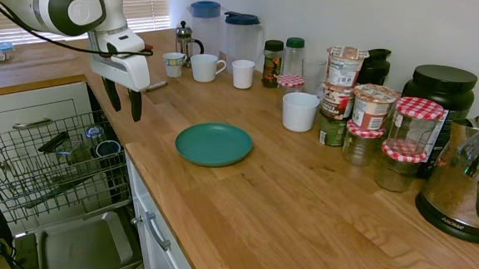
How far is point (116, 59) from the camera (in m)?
0.67
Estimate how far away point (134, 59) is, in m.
0.67
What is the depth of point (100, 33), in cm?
65.8
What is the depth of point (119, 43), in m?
0.65
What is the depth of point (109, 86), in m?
0.79
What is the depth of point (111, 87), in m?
0.80
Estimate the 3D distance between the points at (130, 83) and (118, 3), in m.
0.16
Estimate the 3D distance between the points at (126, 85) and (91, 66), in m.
0.15
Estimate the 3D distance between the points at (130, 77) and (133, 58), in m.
0.04
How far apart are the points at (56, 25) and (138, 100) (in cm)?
23.5
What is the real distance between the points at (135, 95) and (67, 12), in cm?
22.4
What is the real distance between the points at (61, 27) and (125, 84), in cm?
17.4
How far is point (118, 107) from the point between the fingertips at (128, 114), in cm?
4.1
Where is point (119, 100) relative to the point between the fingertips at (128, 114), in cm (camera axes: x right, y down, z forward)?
-2.7, -3.8, 1.3
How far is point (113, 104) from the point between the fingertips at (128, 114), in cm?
4.8
